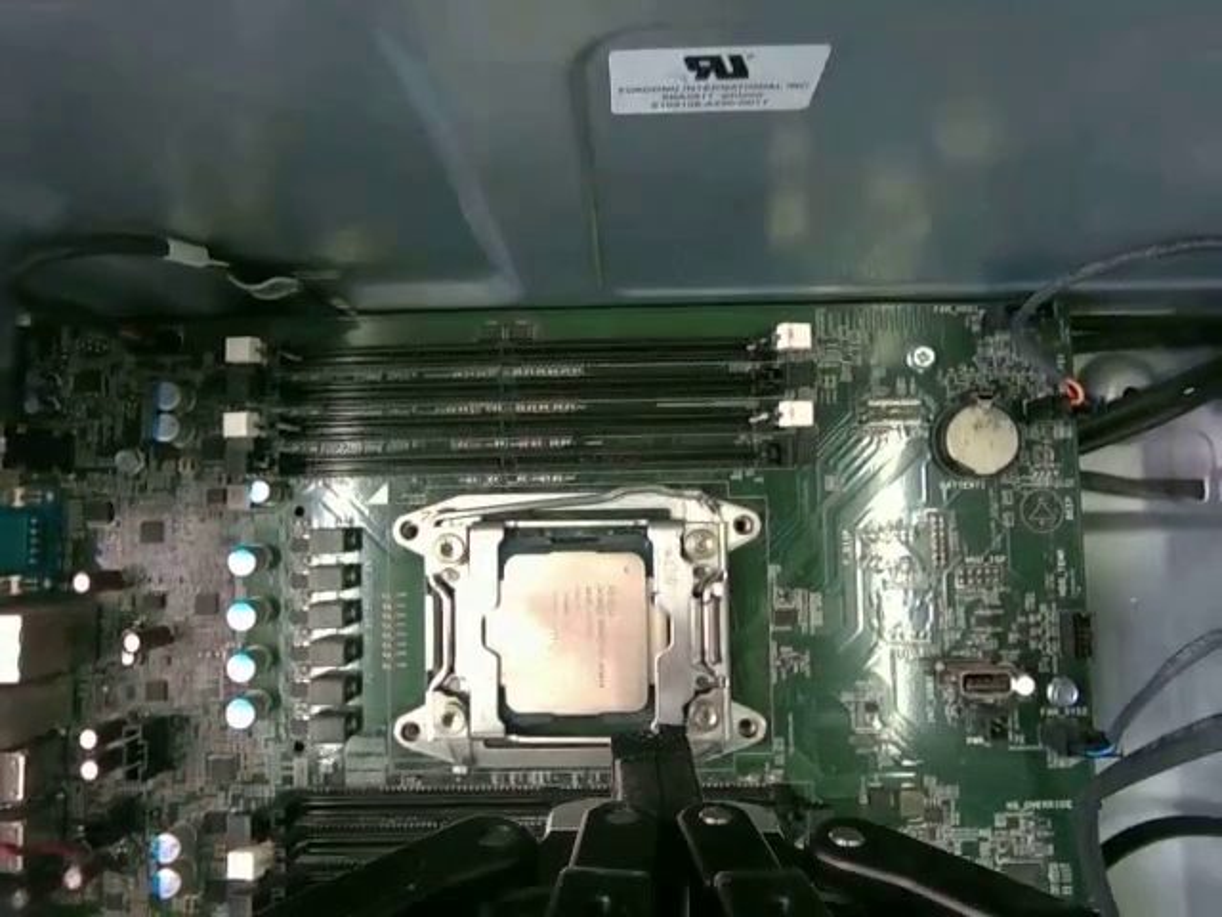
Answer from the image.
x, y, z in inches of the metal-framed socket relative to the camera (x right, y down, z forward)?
[-1.9, 1.8, 8.2]
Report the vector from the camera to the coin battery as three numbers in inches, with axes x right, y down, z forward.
[4.0, -0.3, 8.2]
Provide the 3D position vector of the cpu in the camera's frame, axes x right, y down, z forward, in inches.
[-0.4, 1.7, 8.0]
